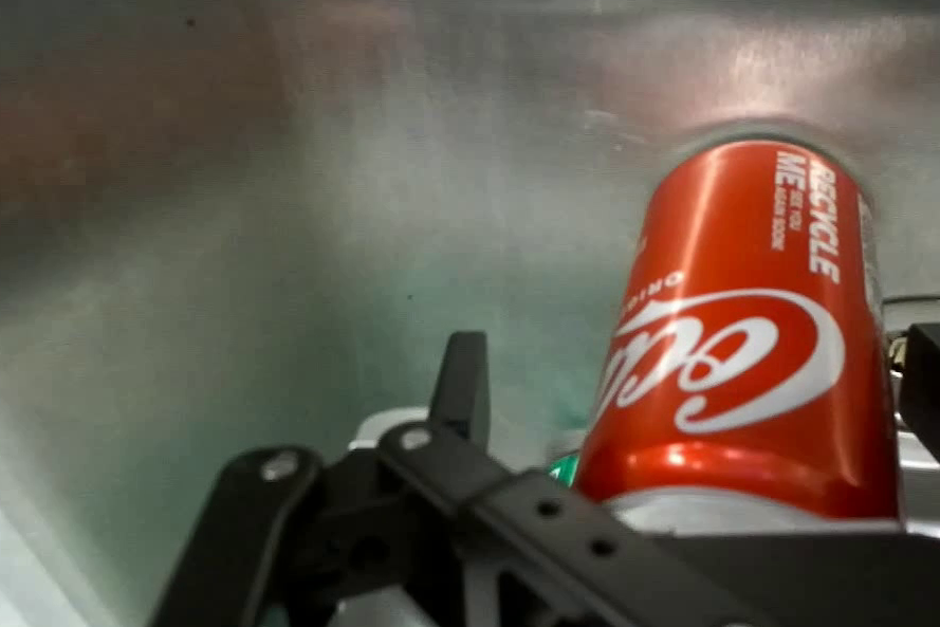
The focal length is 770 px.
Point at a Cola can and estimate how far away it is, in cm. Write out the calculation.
Location: (742, 247)
Opposite edges: (612, 339), (881, 333)
Size in pixels = √((881 - 612)² + (339 - 333)²) = 269 px
Physical size ≈ 5.1 cm
Depth = focal length × physical size / size in pixels = 770 × 5.1 / 269 = 14.6 cm
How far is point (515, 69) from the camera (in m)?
0.19
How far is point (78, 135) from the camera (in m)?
0.13
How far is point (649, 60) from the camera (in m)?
0.18
